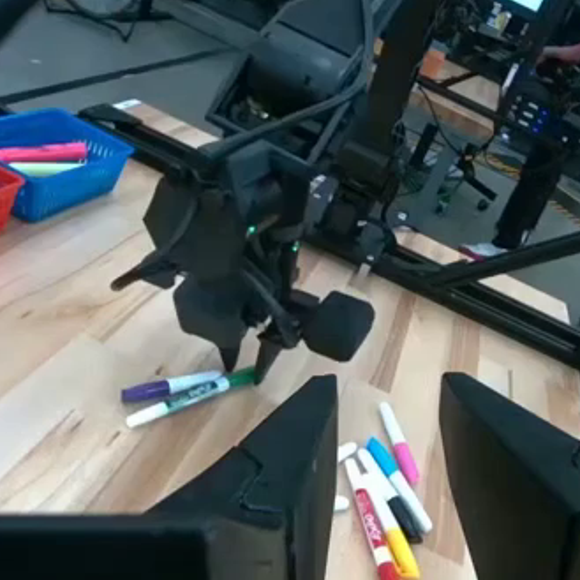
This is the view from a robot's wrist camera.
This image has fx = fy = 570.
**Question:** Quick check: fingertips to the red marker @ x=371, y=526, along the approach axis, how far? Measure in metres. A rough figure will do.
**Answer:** approx. 0.24 metres

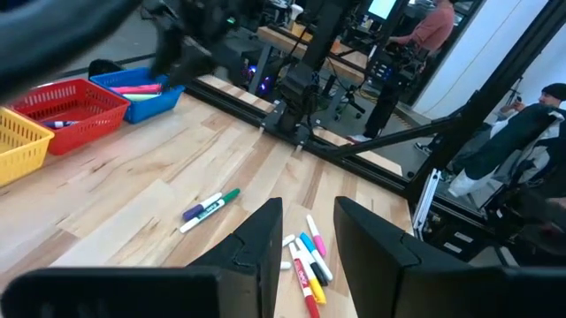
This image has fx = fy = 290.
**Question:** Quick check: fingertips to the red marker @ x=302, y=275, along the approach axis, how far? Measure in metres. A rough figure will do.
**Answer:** approx. 0.24 metres

